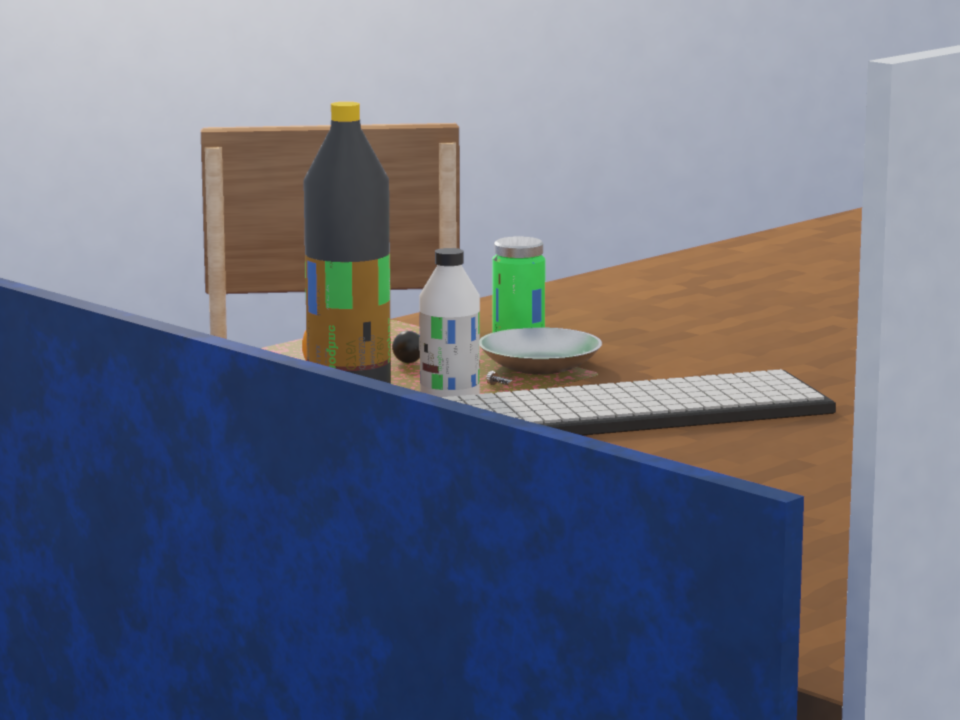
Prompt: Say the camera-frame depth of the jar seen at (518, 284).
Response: 2.88 meters

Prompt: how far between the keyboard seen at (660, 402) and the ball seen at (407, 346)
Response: 0.33 meters

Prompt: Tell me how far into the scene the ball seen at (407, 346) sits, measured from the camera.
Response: 2.79 meters

